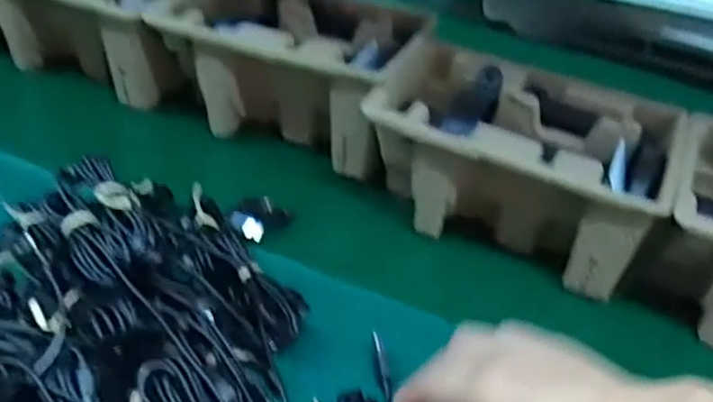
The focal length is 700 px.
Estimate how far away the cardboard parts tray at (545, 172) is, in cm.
56.4
